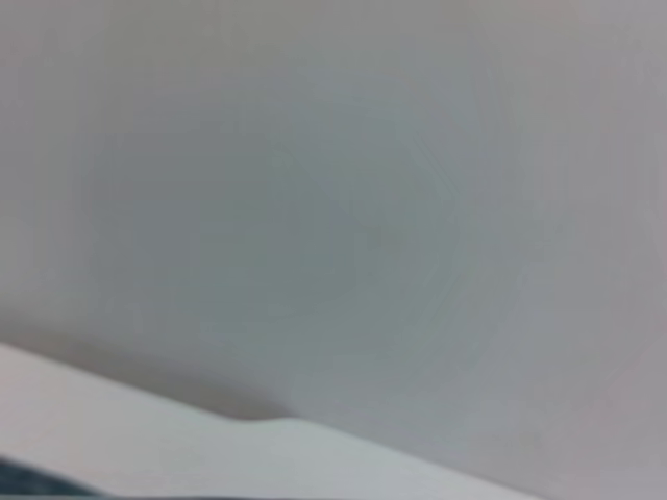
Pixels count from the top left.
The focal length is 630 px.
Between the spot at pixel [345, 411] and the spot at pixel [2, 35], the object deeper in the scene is the spot at pixel [345, 411].
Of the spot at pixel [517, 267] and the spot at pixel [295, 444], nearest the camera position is the spot at pixel [517, 267].
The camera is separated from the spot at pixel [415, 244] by 41.6 centimeters.
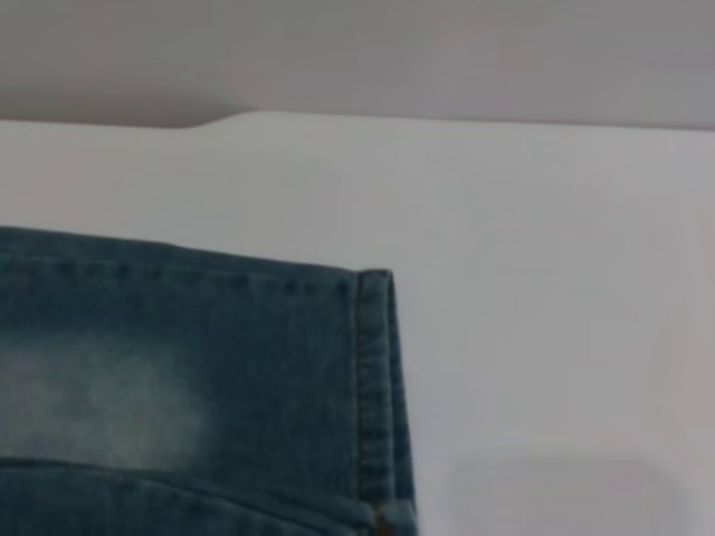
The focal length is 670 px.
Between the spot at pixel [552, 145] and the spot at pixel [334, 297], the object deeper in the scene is the spot at pixel [552, 145].
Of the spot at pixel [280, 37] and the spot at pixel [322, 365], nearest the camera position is the spot at pixel [322, 365].
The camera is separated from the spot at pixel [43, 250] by 36.7 centimeters.
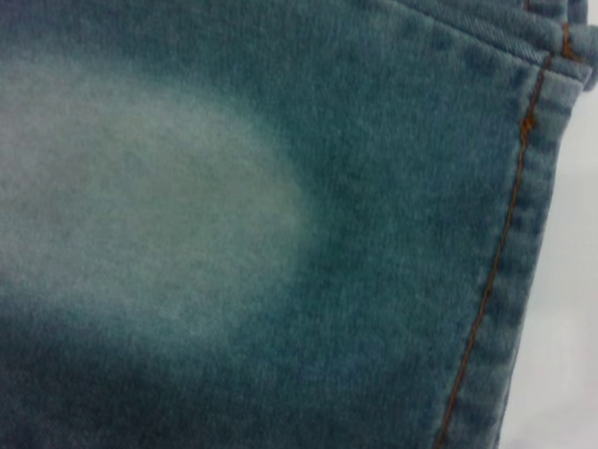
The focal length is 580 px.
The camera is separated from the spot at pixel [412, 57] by 21.2 centimeters.
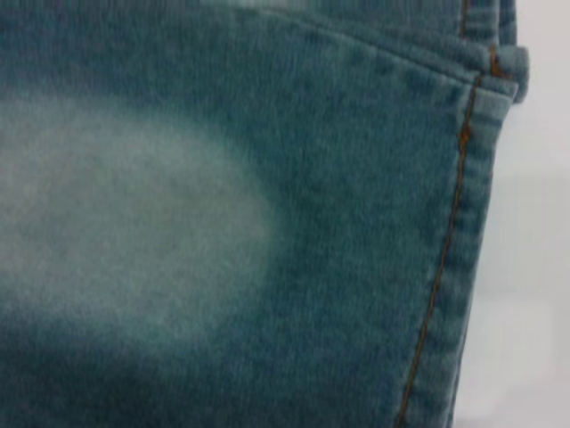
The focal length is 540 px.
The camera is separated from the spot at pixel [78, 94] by 23.7 centimeters.
